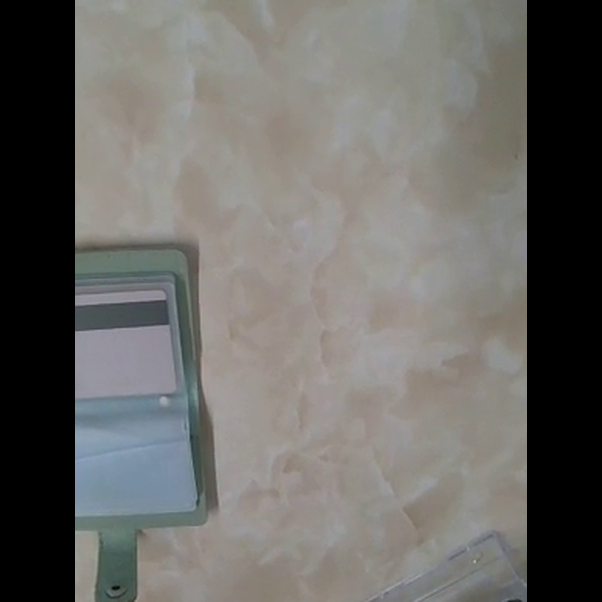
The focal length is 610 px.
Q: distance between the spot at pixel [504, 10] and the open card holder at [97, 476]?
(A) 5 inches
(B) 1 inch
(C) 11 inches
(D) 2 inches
C
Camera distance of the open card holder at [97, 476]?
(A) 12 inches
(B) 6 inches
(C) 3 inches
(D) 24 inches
A
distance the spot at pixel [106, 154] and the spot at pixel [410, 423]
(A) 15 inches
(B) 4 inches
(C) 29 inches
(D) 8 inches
D
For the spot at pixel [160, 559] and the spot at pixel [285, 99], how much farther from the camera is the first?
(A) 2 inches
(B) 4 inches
B
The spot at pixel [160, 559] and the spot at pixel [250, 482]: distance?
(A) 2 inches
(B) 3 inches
B
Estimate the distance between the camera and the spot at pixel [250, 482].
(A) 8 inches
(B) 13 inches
B
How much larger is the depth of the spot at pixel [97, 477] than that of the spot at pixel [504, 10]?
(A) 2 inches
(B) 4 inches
A
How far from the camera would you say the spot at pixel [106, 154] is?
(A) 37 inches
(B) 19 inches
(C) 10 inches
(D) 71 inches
C
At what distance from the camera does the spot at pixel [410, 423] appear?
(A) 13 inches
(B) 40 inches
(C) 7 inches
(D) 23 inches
A
